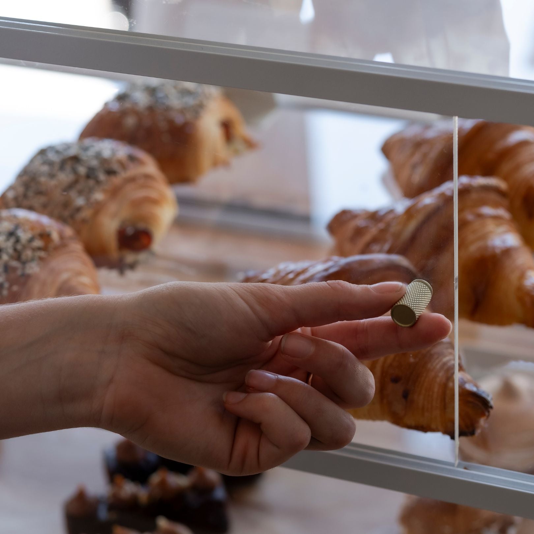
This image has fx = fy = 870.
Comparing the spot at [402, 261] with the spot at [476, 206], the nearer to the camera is the spot at [402, 261].
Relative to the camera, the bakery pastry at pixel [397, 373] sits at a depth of 0.498 m.
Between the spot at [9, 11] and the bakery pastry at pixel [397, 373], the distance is 0.296 m.
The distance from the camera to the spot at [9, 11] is 0.472 m.
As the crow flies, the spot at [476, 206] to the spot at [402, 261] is 0.103 m.
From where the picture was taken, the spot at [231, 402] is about 0.463 m away.
